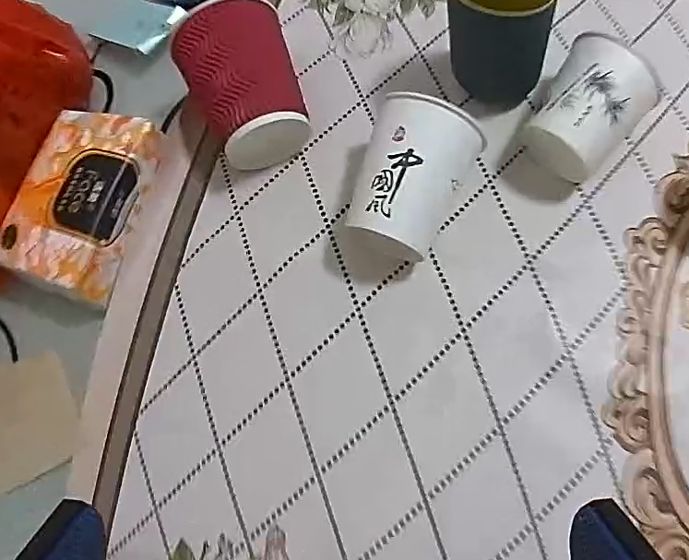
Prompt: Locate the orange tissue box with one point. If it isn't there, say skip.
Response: <79, 209>

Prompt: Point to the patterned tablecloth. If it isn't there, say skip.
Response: <425, 403>

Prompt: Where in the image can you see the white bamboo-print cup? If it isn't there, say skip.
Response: <591, 103>

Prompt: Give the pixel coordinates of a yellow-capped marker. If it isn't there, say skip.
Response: skip

